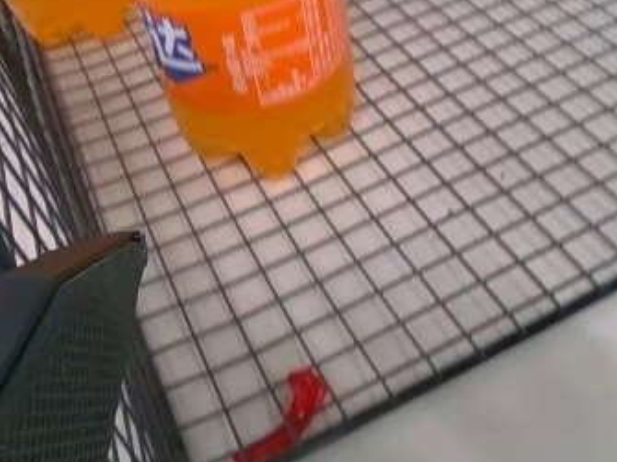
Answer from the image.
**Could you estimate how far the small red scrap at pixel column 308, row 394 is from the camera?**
About 7.5 in

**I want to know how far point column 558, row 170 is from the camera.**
About 9.0 in

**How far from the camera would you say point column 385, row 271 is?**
About 8.4 in

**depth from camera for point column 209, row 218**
About 9.4 in

